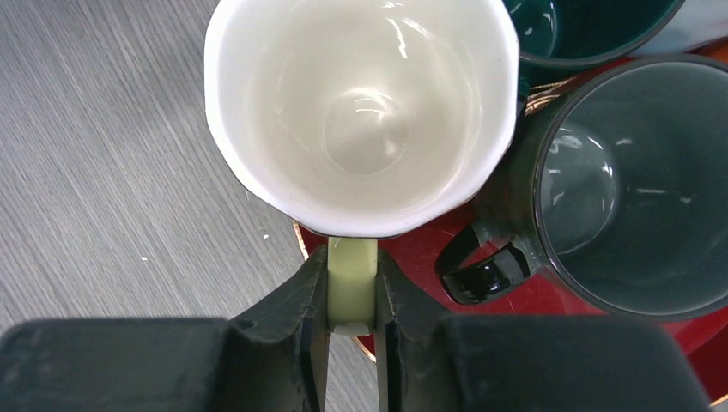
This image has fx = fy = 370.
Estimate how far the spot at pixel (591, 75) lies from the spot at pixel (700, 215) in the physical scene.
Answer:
7.3 cm.
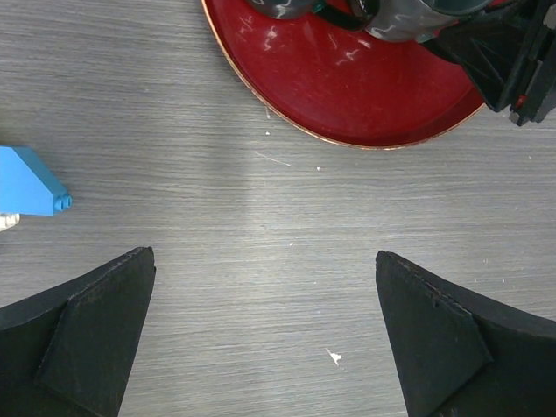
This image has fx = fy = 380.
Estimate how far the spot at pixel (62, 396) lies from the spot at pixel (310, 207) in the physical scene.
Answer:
28.0 cm.
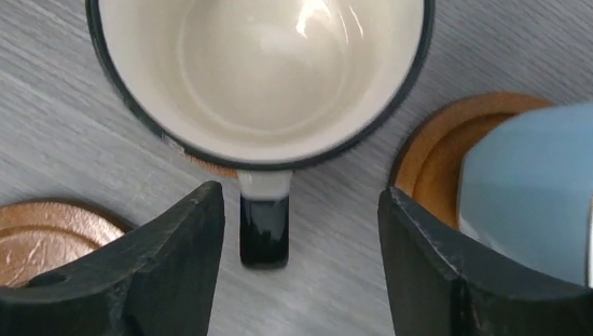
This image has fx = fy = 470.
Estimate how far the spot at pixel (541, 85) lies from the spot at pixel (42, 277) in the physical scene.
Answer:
23.4 cm.
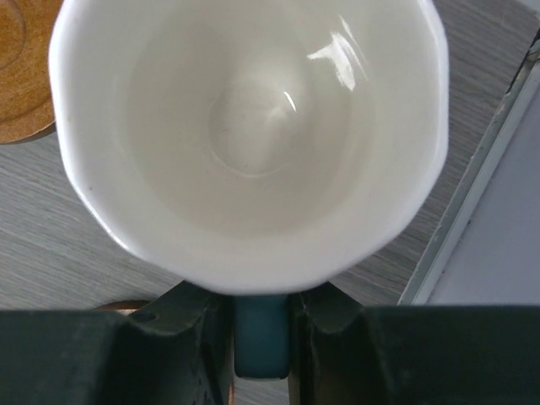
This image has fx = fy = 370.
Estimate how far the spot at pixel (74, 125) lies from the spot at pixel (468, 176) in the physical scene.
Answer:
21.6 cm.
